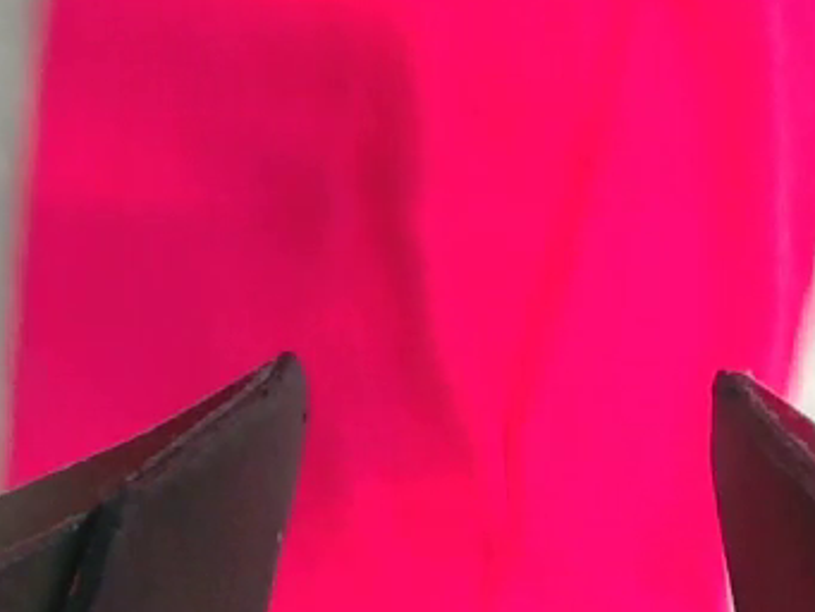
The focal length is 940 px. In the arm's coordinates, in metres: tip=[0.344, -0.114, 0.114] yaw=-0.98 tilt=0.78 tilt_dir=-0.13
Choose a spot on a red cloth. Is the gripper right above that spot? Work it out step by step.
Red cloth: pixel (474, 8)
Spot straight below the gripper: (295, 237)
Offset right in the image ≈ 0.049 m
Offset up in the image ≈ 0.053 m
Image right, in the arm's axes = (cos(yaw), sin(yaw)) = (cos(-0.98), sin(-0.98)) = (0.557, -0.830)
Image up, in the arm's axes = (-sin(yaw), cos(yaw)) = (0.830, 0.557)
Move = offset right × image right + offset up × image up = 0.049 × (0.557, -0.830) + 0.053 × (0.830, 0.557) = (0.071, -0.011) m
New position = tip + move = (0.344, -0.114) + (0.071, -0.011) = (0.415, -0.125) m
Distance to move = √(0.071² + (-0.011)²) = 0.072 m
Lined up (within 0.02 m)? 0.072 ≥ 0.02, so no
